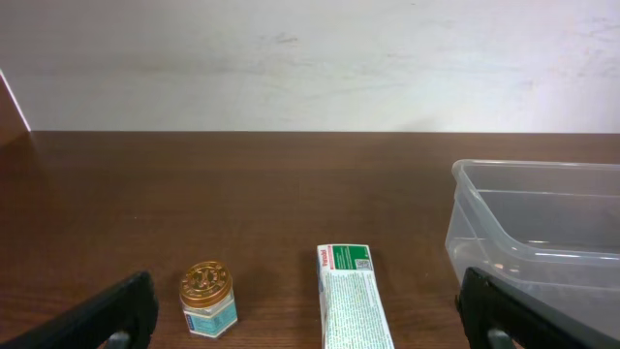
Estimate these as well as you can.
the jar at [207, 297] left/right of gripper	left
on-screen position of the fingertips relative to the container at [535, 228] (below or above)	below
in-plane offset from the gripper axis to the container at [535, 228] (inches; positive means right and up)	[10, -5]
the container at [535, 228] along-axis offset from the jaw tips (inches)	8
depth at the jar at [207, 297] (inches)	9
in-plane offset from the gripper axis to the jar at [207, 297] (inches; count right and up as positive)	[-3, -5]
